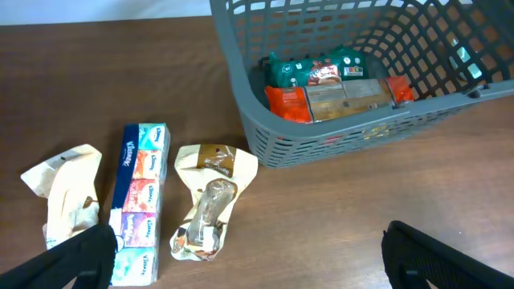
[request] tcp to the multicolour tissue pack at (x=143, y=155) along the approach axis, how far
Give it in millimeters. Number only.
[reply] 325
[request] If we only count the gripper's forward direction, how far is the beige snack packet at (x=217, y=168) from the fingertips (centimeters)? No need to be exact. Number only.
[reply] 33
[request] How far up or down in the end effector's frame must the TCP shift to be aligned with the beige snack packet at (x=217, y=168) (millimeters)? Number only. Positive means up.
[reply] -170
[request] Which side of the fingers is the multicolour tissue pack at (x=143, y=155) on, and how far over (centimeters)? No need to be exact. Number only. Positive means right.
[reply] -20
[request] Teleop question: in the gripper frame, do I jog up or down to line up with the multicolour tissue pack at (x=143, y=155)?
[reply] down
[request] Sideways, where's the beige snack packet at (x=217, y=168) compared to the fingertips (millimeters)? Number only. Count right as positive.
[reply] -72
